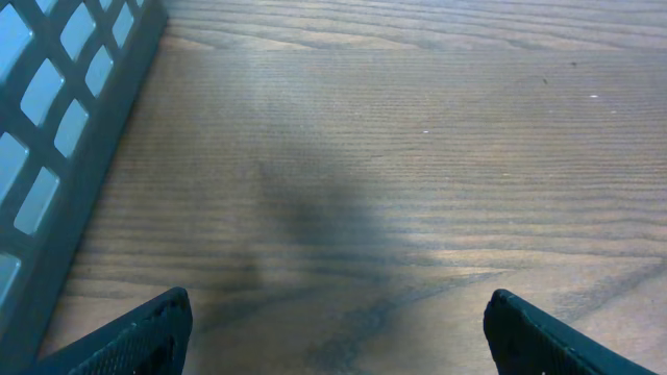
(1) Please report the distance between the lens and the spot at (561, 159). Answer in cm.
Solution: 22.9 cm
(2) Please report the distance between the lens and the spot at (77, 31). Answer in cm.
Solution: 14.5 cm
(3) Please report the distance between the lens and the spot at (23, 348). Answer in cm.
Solution: 13.9 cm
(4) Please report the distance between the lens and the spot at (319, 76). Answer in cm.
Solution: 24.8 cm
(5) Please report the distance between the lens and the spot at (313, 17). Answer in cm.
Solution: 28.0 cm
